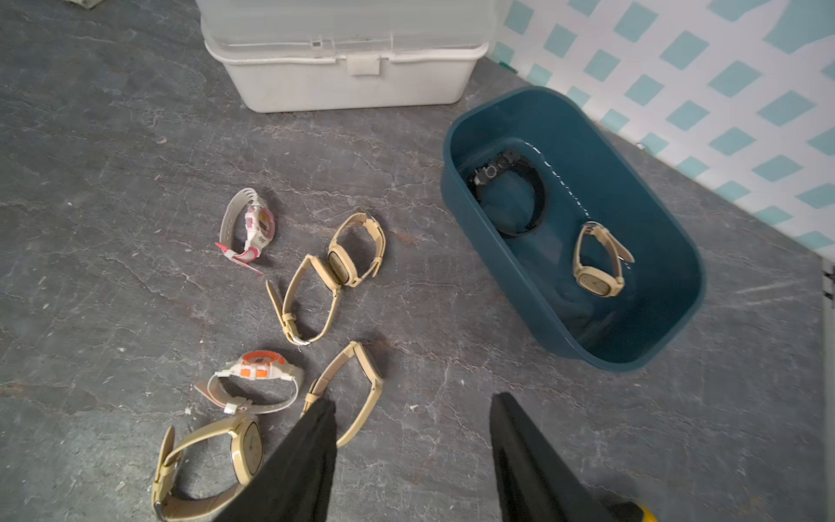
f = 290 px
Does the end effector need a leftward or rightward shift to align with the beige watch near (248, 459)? Left.
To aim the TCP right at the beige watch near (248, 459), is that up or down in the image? Down.
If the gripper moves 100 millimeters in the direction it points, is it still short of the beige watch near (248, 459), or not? No.
